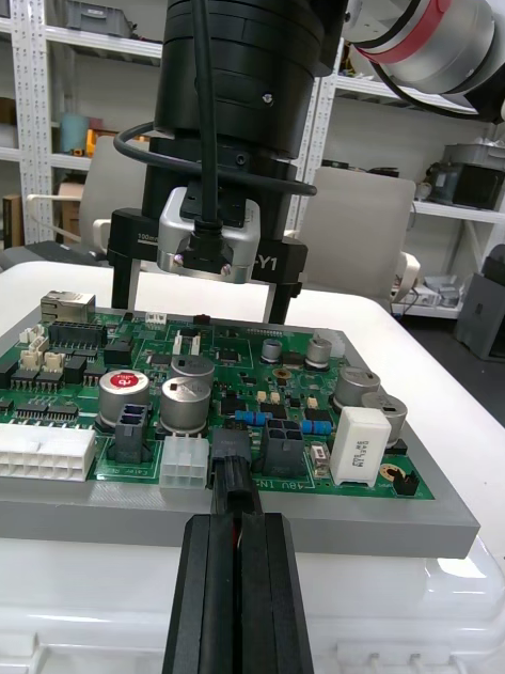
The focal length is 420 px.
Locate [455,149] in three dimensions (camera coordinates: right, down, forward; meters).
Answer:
(1.303, -1.210, 2.680)

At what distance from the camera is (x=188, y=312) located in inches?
27.14

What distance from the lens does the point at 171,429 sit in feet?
0.504

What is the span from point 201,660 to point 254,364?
151 millimetres

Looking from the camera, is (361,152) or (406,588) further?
(361,152)

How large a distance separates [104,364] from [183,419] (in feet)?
0.231

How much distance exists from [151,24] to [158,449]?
3.035 m

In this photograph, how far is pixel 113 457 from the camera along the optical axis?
5.45 inches

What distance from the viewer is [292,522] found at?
0.125 m

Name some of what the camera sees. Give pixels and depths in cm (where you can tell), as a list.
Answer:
- black four-hole socket (282, 445): 13.6 cm
- small wire harness (235, 482)
- small white connector (182, 464): 12.8 cm

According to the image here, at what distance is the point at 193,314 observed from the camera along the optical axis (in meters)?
0.687

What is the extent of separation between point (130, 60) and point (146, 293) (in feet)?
7.742

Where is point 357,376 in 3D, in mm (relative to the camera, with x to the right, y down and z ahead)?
(45, 17, 183)

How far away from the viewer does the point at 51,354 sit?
0.191 metres

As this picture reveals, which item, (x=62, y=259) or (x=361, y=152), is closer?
(x=62, y=259)

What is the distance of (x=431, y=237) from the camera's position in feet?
10.032

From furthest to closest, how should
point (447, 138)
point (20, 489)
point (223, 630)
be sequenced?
point (447, 138) > point (20, 489) > point (223, 630)

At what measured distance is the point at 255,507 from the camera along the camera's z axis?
11.4 centimetres
